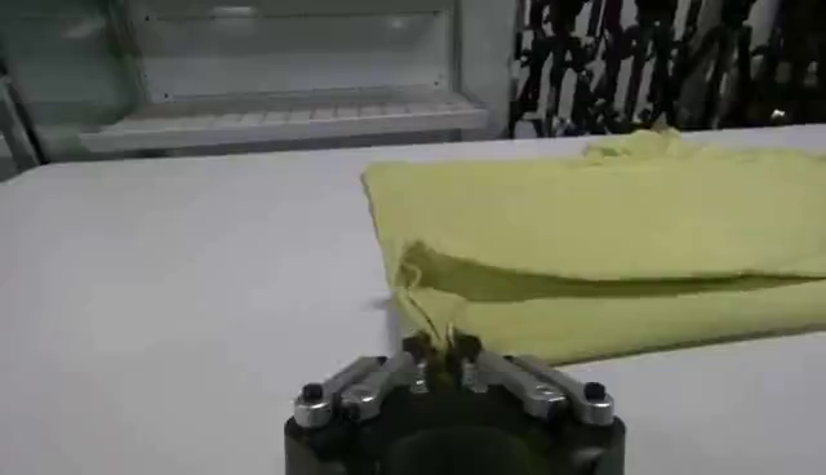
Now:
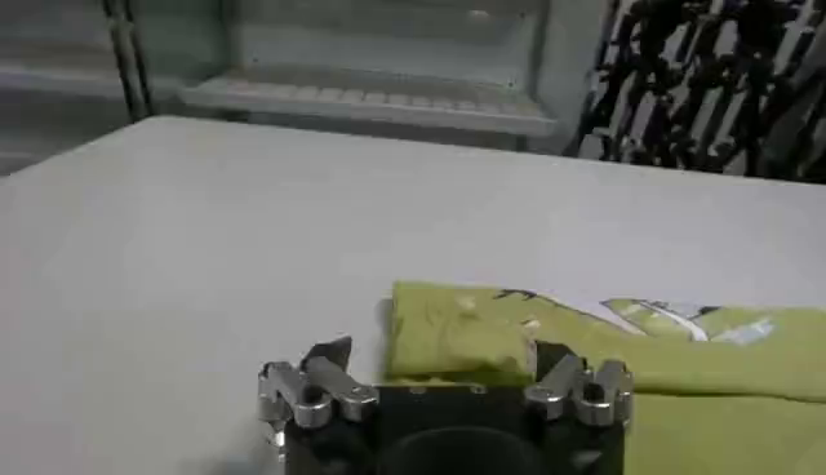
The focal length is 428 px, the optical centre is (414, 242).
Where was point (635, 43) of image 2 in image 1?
[547, 25]
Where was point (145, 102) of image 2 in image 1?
[37, 156]
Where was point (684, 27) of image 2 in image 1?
[590, 4]
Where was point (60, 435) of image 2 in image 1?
out of view
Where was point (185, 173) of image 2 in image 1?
[81, 222]
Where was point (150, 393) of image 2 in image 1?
out of view
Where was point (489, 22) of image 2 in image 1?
[403, 25]
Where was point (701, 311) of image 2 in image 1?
moved
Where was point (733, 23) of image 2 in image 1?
out of view
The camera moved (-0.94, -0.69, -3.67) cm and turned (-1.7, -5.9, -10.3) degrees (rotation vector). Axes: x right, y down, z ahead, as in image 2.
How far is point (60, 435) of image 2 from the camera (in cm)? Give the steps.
Match in image 1: out of view, so can't triangulate
Estimated depth ≈ 18.5 cm
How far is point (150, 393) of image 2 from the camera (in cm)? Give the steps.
Match in image 1: out of view, so can't triangulate
Estimated depth ≈ 20.8 cm
